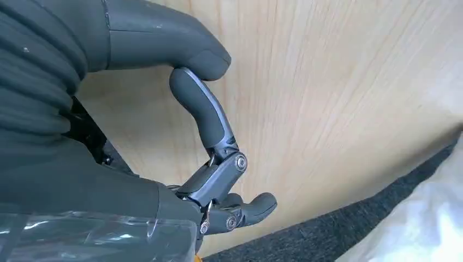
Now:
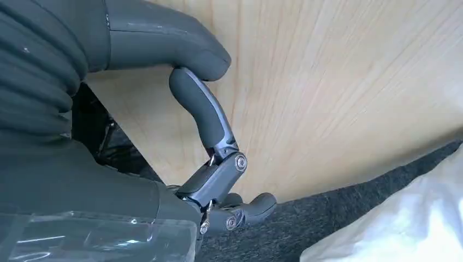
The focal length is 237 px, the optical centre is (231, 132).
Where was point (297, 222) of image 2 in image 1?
[305, 247]
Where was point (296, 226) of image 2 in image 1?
[305, 252]
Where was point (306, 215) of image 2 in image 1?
[313, 239]
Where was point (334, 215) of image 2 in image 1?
[343, 236]
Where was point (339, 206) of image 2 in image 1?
[347, 225]
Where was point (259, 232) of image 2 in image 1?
[267, 261]
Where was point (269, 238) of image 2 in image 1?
out of view
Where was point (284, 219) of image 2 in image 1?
[291, 245]
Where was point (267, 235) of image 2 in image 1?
out of view
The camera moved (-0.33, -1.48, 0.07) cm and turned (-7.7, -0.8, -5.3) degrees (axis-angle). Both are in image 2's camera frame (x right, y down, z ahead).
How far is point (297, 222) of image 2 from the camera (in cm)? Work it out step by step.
Match in image 1: (305, 247)
Lens distortion: small
Corrected for the turn = (305, 247) rotated by (7.7, 0.8, 5.3) degrees = (295, 216)
Disparity in y = 216 - 222 = -6 px, too small to triangulate
Depth by eye: about 69.0 cm
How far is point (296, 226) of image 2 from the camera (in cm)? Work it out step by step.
Match in image 1: (305, 252)
Lens distortion: small
Corrected for the turn = (305, 252) rotated by (7.7, 0.8, 5.3) degrees = (295, 221)
Disparity in y = 221 - 226 = -5 px, too small to triangulate
Depth by eye: about 68.5 cm
